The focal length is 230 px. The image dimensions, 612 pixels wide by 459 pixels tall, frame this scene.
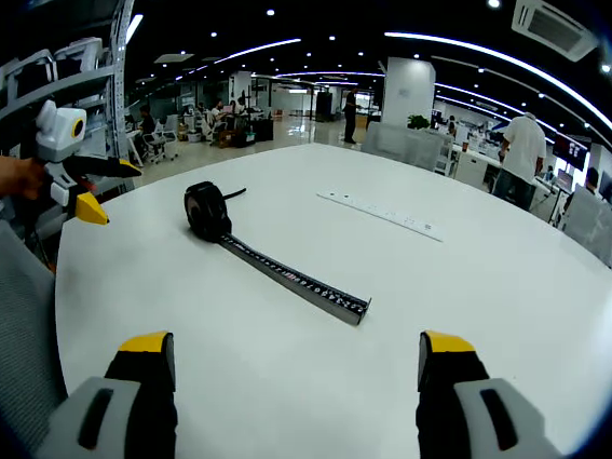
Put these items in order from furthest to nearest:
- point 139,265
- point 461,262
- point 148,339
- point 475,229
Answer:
point 475,229 → point 461,262 → point 139,265 → point 148,339

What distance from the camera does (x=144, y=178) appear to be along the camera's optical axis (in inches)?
110.07

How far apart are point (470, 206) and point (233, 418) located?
74.0 cm

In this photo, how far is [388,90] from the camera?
436.5 cm

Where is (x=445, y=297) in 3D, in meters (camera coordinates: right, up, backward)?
(0.193, -0.094, -0.263)

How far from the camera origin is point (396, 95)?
4.317 meters

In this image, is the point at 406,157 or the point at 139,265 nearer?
the point at 139,265

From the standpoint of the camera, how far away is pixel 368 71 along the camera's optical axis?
15.419 ft

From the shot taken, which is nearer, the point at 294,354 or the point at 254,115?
the point at 294,354

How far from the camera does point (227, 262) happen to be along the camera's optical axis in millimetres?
304

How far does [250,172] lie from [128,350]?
0.638 m

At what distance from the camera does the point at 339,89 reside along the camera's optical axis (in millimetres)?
4994

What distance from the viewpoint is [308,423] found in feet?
0.446

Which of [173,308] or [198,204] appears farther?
[198,204]

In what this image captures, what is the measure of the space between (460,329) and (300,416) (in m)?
0.210

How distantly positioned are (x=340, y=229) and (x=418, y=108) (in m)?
5.321

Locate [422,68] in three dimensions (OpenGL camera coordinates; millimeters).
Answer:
(2727, 3689, -3782)

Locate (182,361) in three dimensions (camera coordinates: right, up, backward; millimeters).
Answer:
(-118, -129, -171)

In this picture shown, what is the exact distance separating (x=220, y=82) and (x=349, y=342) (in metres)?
6.690

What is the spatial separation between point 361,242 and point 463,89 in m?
6.608

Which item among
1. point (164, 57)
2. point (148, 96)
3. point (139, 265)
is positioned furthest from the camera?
point (148, 96)

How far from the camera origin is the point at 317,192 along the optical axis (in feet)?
1.770

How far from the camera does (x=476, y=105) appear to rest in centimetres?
418.4
